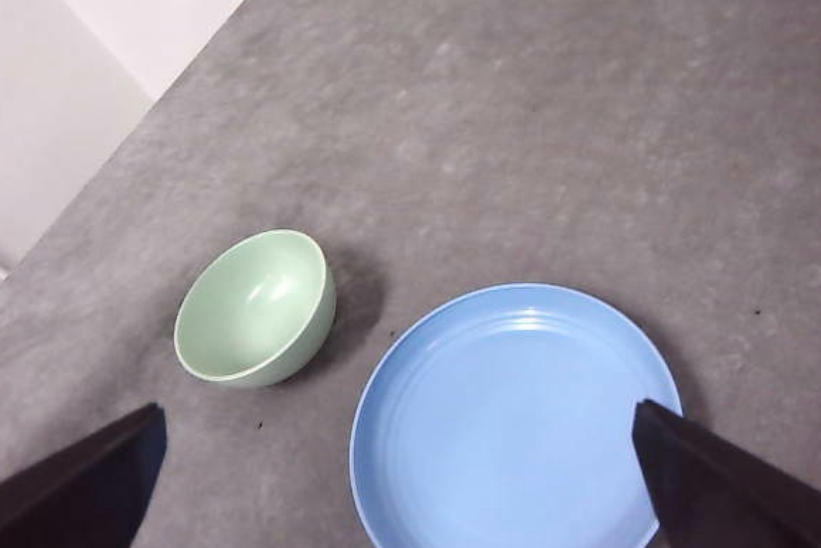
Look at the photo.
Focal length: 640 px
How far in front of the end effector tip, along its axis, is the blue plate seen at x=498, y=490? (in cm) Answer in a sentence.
The forward distance from the fingertips along the approach axis to the blue plate is 20.1 cm.
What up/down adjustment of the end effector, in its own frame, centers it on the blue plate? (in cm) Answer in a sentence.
According to the wrist camera, the blue plate sits relative to the claw's center line at 18.7 cm down.
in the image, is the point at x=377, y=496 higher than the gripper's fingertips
No.
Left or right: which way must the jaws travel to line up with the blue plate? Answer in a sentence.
With the gripper as reference, the blue plate sits to the right.
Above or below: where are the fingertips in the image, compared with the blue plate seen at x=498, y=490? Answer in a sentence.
The fingertips appear above the blue plate seen at x=498, y=490 in the image.
